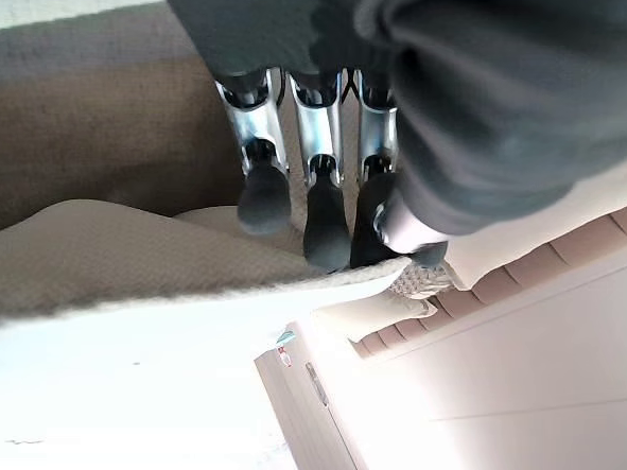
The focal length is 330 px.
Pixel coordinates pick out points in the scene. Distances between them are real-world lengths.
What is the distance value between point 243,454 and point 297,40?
1927 millimetres

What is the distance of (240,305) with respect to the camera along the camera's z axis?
166 mm

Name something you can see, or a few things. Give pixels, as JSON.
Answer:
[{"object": "white panel", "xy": [508, 403]}]

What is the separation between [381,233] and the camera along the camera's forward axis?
0.126 meters

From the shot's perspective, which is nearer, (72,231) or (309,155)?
(309,155)

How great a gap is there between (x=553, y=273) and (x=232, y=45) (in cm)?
106.9

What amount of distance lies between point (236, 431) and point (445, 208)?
1.915 metres

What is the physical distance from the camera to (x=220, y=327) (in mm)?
198

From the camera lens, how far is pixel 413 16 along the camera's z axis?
0.068 metres

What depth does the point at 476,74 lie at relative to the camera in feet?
0.213

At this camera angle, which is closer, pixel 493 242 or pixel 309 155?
pixel 309 155

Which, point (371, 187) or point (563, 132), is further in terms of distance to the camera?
point (371, 187)

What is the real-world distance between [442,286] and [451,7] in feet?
3.570

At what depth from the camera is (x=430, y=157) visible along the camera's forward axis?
8.3cm

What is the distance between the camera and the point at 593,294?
0.889 m

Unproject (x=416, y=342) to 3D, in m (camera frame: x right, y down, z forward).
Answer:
(0.405, 0.423, 1.263)

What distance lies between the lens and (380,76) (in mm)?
118

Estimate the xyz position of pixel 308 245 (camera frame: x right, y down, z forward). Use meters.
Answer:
(-0.002, 0.004, 0.126)
